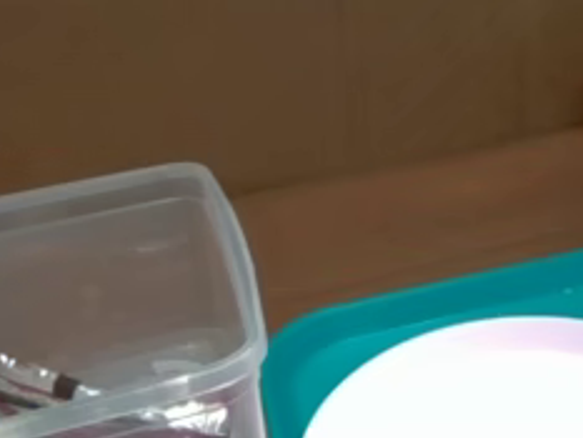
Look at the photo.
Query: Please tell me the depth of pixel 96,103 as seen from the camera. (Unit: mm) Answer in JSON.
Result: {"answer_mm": 586}
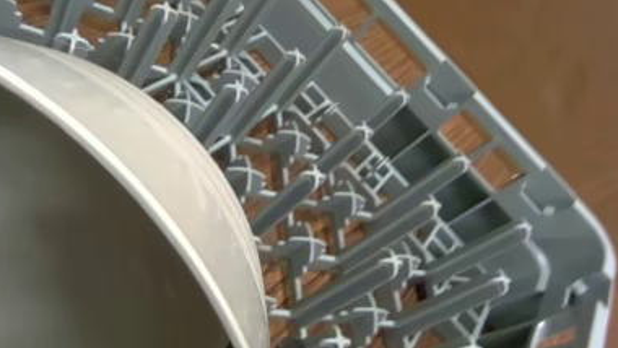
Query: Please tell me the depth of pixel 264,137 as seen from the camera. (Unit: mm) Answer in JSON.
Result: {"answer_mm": 353}
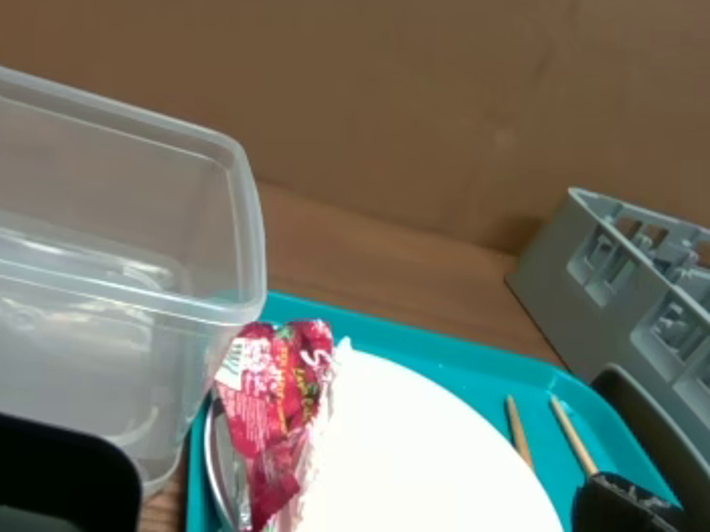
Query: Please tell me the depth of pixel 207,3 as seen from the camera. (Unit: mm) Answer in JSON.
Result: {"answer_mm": 527}
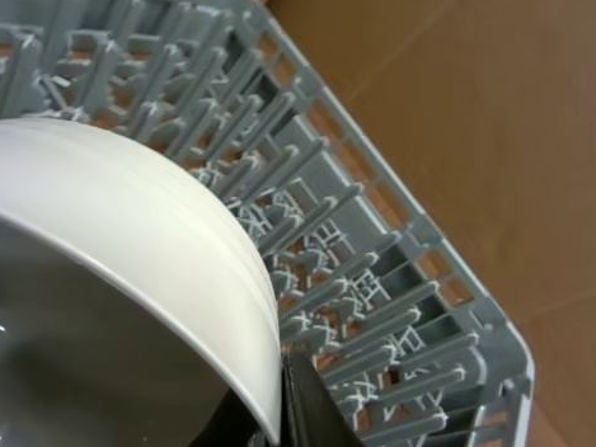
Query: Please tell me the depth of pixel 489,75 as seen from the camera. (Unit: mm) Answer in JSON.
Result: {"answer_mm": 481}
